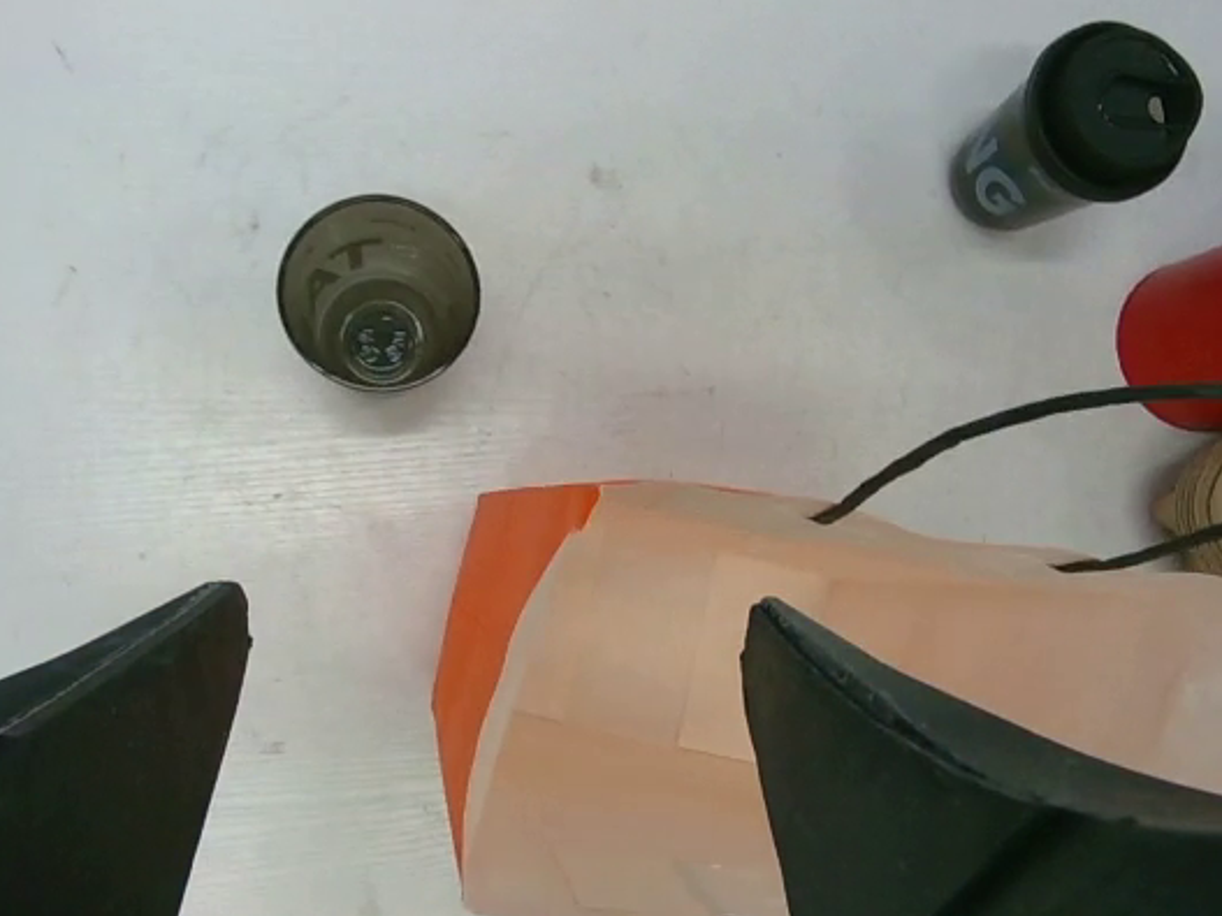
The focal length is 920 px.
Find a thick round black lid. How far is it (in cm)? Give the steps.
Location: (1116, 91)
Endpoints: (1055, 44), (1174, 163)
Apparent size = √((1174 − 1055)² + (163 − 44)²) = 168 px
Physical size ≈ 8.4 cm
Distance from the camera = focal length × physical size / apparent size = 920 × 8.4 / 168 = 46.0 cm
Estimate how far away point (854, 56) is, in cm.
54.2
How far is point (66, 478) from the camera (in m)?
0.465
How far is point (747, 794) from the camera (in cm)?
23.1
